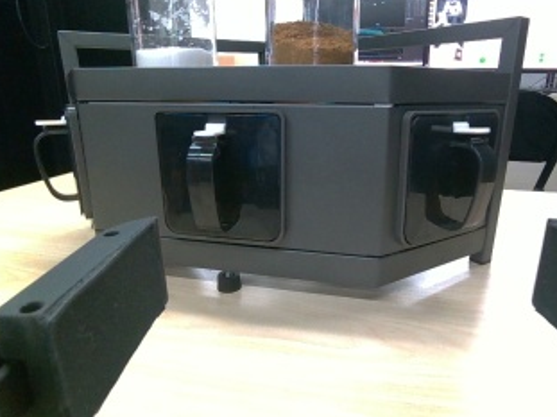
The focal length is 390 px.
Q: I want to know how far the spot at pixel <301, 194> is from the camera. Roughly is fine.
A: Depth: 7 in.
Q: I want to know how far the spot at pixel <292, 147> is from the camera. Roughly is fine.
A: Depth: 7 in.
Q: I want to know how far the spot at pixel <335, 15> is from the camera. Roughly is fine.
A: Depth: 8 in.
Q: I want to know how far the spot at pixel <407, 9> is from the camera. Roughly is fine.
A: Depth: 66 in.
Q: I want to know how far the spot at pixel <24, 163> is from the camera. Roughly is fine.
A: Depth: 60 in.
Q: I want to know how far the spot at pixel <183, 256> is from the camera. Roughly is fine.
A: Depth: 8 in.
